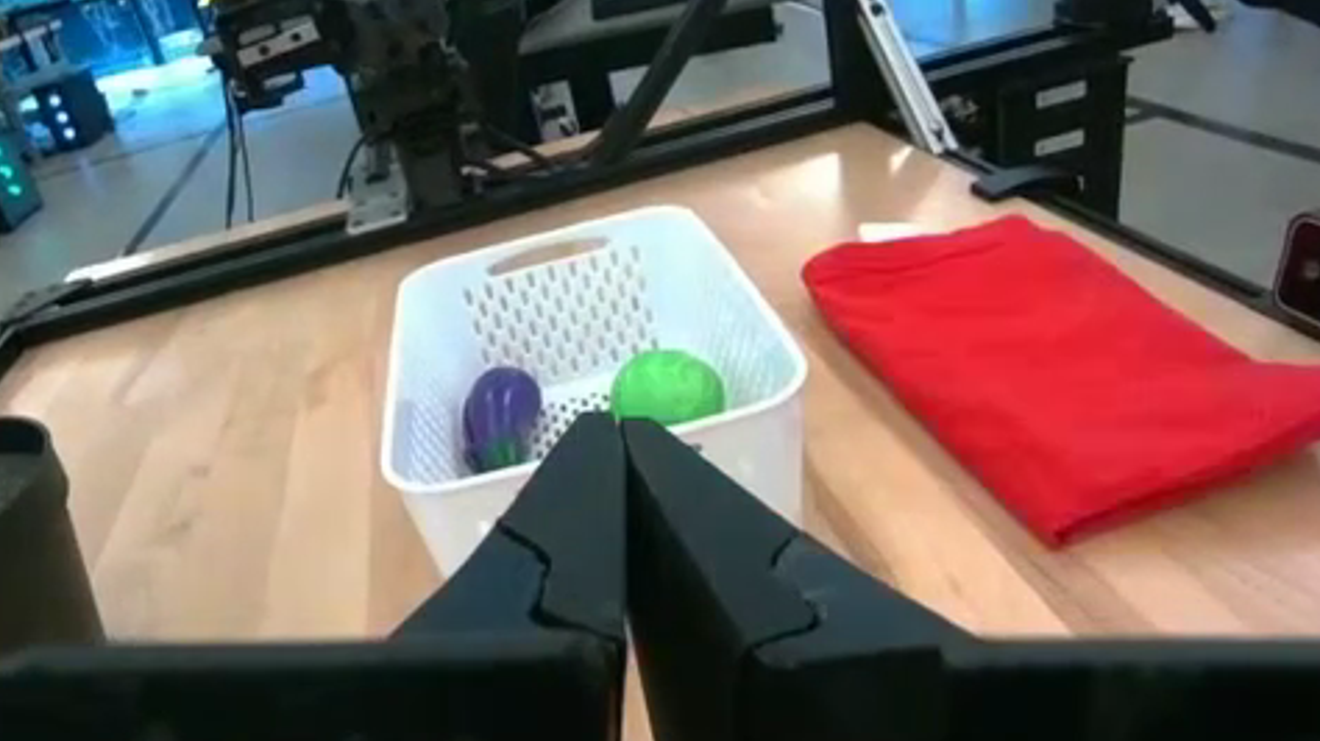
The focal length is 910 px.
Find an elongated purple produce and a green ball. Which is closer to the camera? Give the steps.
Elongated purple produce: pixel (502, 405), depth ≈ 42.5 cm
Green ball: pixel (664, 385), depth ≈ 37.7 cm
Comparison: 37.7 < 42.5
Closer to the camera: green ball
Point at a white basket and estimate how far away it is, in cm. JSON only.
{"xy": [622, 285], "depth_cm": 46.5}
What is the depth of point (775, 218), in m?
0.62
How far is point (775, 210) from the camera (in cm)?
63.5
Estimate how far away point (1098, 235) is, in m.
0.49
